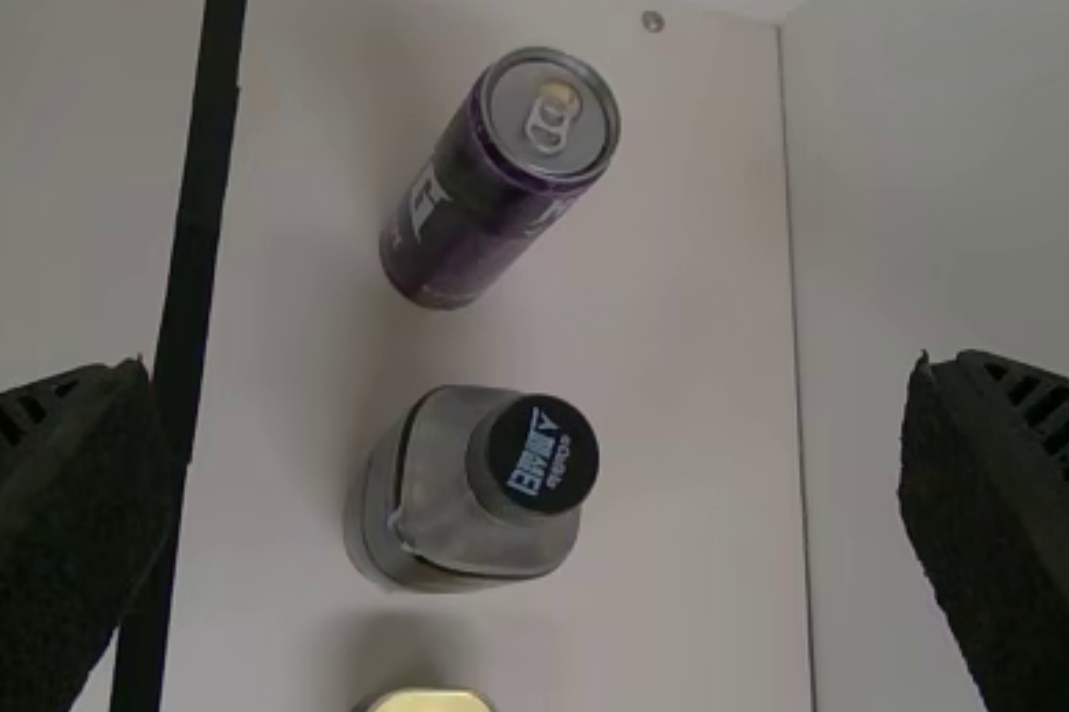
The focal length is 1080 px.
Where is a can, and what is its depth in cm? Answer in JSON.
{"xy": [534, 133], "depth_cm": 38.9}
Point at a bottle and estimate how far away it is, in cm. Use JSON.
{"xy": [465, 498], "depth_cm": 35.0}
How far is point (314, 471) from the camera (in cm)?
46.9
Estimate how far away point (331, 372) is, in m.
0.484
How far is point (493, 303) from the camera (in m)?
0.527
